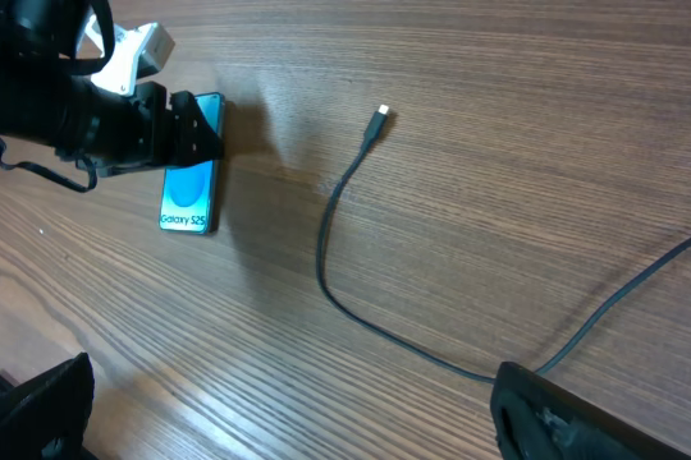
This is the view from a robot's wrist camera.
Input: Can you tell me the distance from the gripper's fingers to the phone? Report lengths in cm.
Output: 35.3
